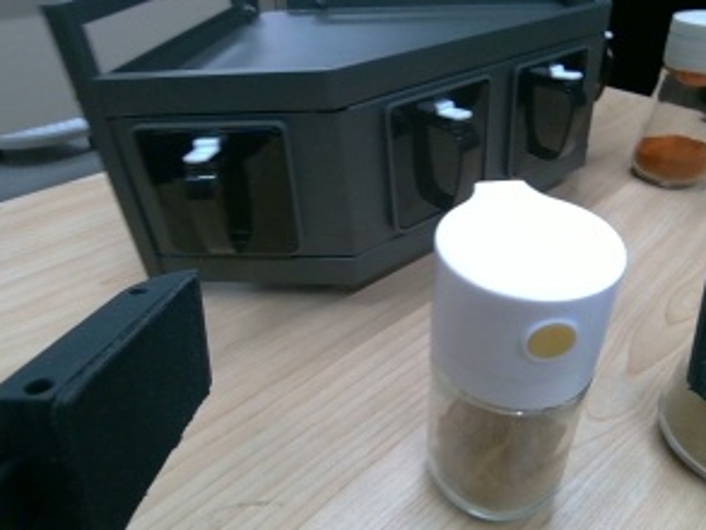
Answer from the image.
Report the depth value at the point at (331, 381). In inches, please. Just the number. 12.0
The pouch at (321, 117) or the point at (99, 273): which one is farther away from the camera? Not in the image
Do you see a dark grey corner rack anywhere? Yep
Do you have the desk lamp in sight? Nope
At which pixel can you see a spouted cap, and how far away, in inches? (519, 355), 6.7 inches
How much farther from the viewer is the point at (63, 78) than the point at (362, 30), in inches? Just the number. 42.2
